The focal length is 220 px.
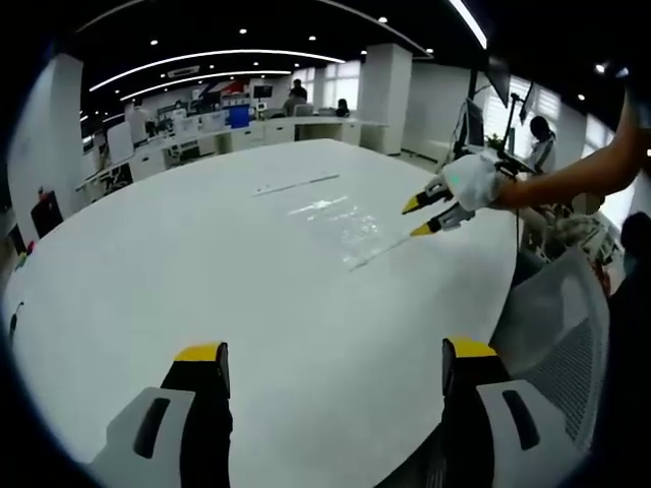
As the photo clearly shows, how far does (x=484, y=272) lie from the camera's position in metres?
0.340

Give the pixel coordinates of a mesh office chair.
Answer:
(553, 325)

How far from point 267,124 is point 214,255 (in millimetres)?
2377

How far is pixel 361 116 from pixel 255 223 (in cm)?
501.7

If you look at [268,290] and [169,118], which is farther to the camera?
[169,118]

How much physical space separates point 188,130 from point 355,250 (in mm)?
2316

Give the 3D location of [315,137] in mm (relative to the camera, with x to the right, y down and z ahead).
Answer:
(-275, -1825, 3362)

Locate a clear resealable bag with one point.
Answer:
(341, 220)

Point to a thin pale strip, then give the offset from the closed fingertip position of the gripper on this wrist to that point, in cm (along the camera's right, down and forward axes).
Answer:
(295, 185), offset (-10.1, -21.9, 46.8)

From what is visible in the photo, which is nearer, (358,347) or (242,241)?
(358,347)

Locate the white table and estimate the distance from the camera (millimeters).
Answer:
(153, 275), 280 millimeters

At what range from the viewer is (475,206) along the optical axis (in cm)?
25.2

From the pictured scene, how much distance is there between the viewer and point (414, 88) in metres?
3.822

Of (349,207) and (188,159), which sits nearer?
(349,207)

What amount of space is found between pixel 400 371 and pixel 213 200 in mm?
556

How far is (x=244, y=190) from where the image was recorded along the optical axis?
1.832ft

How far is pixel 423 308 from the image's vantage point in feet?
0.905

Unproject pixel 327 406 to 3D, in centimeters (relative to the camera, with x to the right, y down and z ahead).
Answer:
(-0.5, 16.0, 17.0)

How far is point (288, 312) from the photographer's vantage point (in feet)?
0.859

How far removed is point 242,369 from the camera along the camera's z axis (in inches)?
7.58

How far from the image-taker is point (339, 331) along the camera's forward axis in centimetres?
24.4
